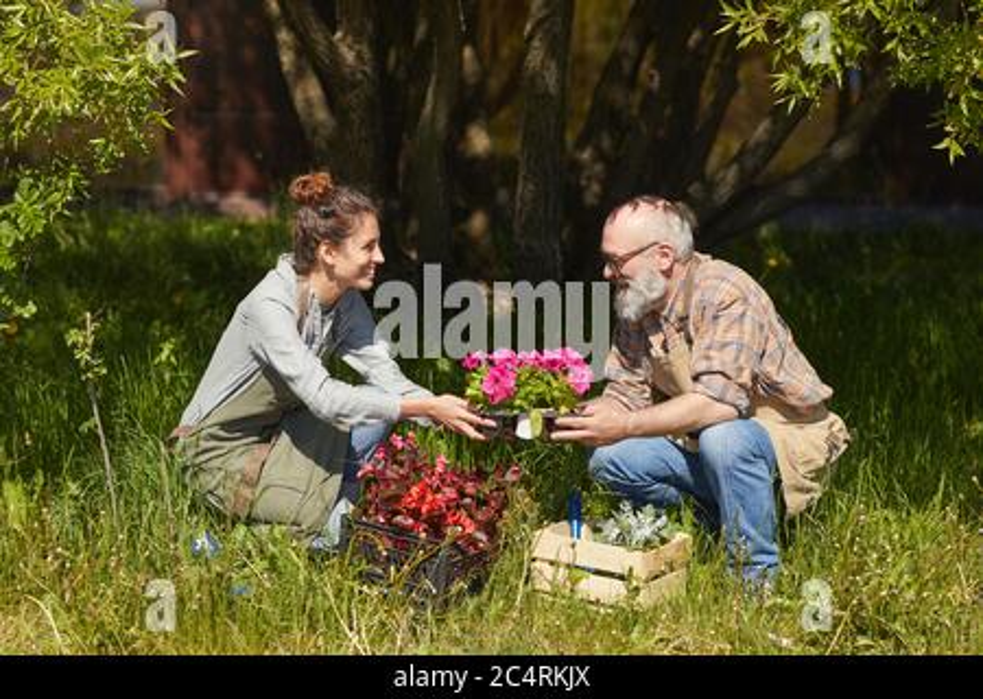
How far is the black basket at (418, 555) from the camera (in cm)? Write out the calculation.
Edges: (343, 549), (486, 579)
Actual size ≈ 38.7 cm
Size in pixels = √((486 − 343)² + (579 − 549)²) = 146 px
Focal length ≈ 3350 px
Distance = focal length × actual size / size in pixels = 3350 × 38.7 / 146 = 888.0 cm
